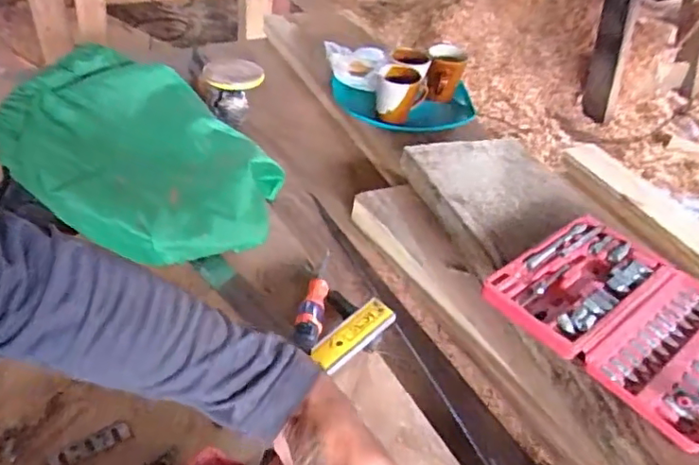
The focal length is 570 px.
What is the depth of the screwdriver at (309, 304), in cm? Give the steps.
Edges: (325, 255), (309, 354)
Actual span across the line of sight: about 12.0 cm
Span in the image = sqrt((325 - 309)^2 + (354 - 255)^2) = 100 px
Distance from the camera = focal length * actual span / span in the image = 570 * 12.0 / 100 = 68.4 cm
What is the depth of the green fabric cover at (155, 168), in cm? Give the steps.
Edges: (44, 68), (246, 251)
Actual span across the line of sight: about 38.4 cm
Span in the image = sqrt((246 - 44)^2 + (251 - 68)^2) = 273 px
Distance from the camera = focal length * actual span / span in the image = 570 * 38.4 / 273 = 80.2 cm
